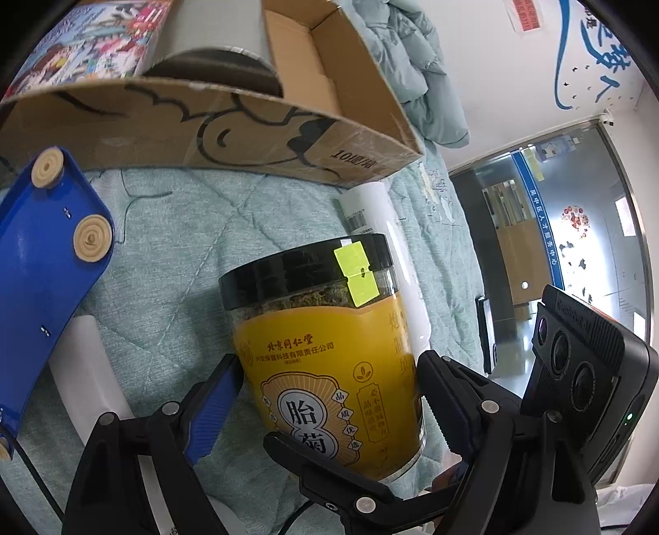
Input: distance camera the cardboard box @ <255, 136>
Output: 129 mm
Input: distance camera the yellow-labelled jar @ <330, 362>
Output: 89 mm
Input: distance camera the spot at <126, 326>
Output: 100 mm
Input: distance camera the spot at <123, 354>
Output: 96 mm
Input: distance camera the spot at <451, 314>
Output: 356 mm
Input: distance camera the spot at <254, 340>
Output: 96 mm
